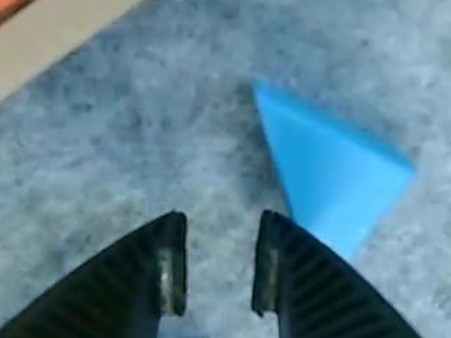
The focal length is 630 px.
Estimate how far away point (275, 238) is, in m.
0.114
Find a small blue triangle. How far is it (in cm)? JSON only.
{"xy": [343, 178], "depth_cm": 11.8}
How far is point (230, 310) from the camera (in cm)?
14.0
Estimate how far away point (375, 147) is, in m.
0.119
